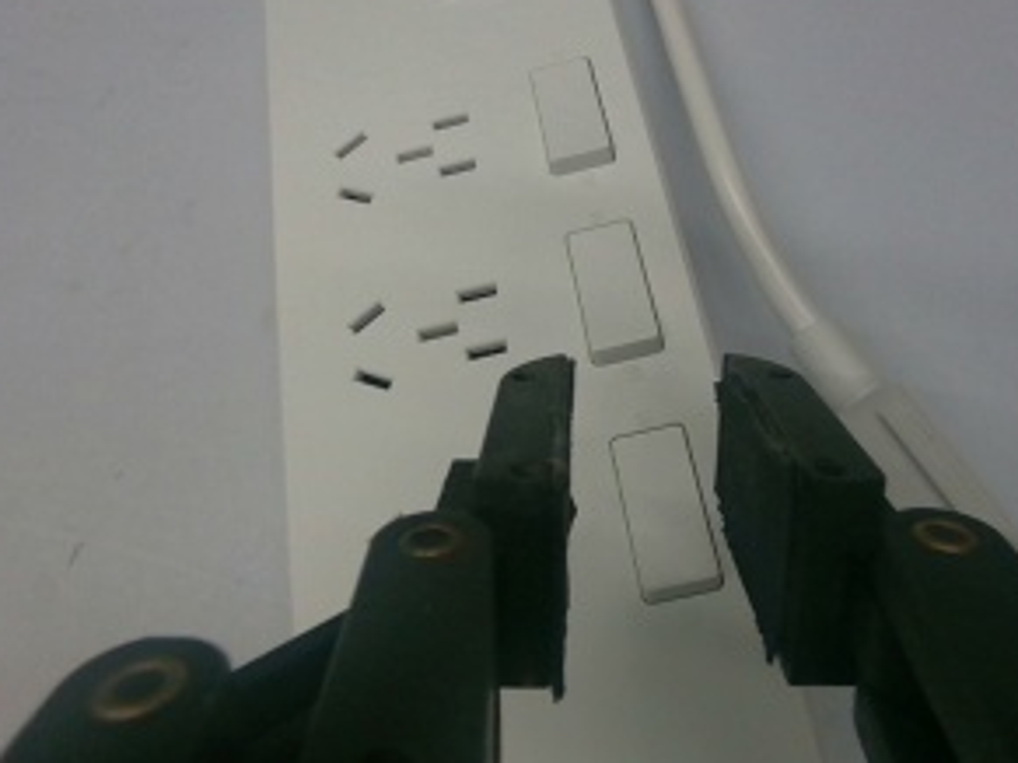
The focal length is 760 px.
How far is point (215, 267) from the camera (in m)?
0.195
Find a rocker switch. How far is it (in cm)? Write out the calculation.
Location: (666, 512)
Edges: (647, 429), (684, 596)
Span in the image = √((684 − 647)² + (596 − 429)²) = 171 px
Actual span ≈ 2.9 cm
Distance = focal length × actual span / span in the image = 760 × 2.9 / 171 = 12.9 cm
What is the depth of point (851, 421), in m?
0.125
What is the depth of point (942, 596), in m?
0.065
